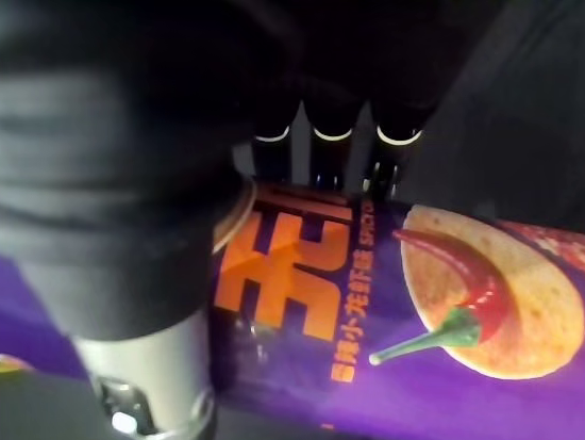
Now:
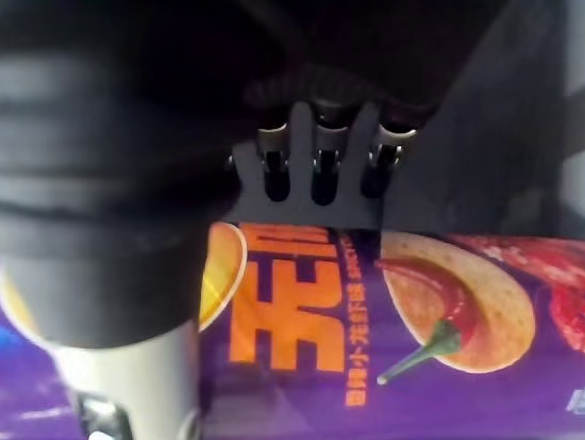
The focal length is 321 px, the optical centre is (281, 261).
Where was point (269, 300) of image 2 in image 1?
moved
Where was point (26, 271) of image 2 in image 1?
on the gripper
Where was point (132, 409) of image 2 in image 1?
moved
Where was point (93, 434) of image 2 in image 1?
on the gripper
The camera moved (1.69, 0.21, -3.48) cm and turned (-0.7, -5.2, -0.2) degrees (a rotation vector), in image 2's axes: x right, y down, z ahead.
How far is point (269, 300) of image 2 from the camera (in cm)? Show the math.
In image 1: it moved, so can't triangulate
Estimated depth ≈ 8.1 cm
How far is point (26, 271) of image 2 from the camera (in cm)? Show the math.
In image 1: it moves with the camera, so can't triangulate
Estimated depth ≈ 5.0 cm
